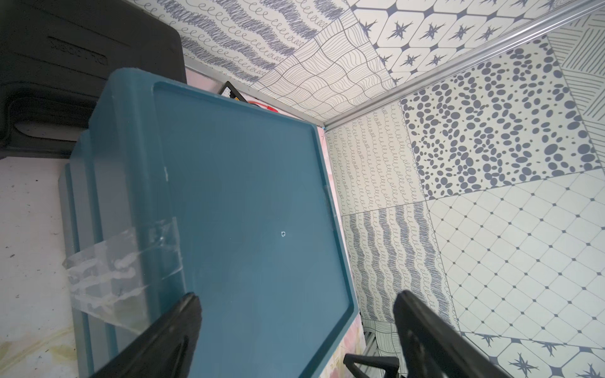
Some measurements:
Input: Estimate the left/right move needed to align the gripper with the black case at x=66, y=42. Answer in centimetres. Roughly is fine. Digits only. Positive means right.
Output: -23
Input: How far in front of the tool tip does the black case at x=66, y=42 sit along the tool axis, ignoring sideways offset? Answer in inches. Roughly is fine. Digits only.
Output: 7
